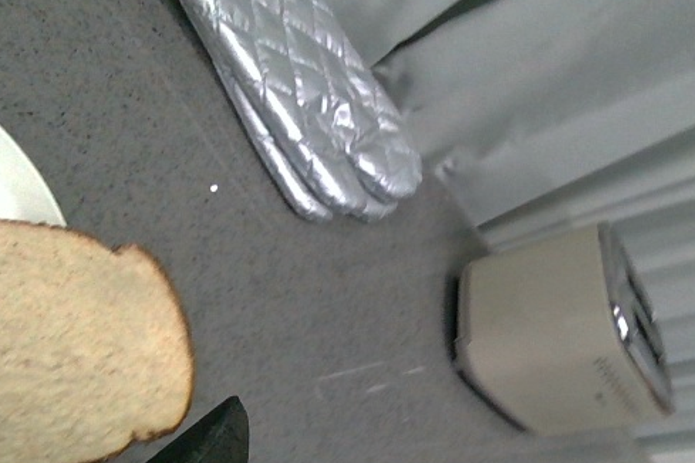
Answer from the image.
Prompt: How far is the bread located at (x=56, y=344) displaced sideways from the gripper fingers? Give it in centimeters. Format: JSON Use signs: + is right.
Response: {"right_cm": -16.0}

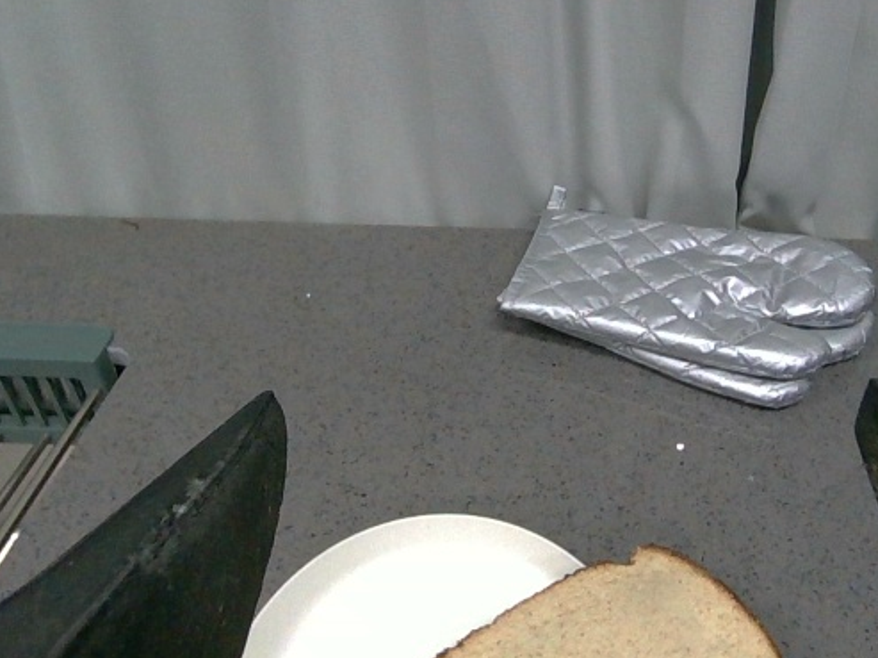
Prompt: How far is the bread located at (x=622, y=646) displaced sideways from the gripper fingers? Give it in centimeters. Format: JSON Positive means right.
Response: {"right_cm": 4.5}

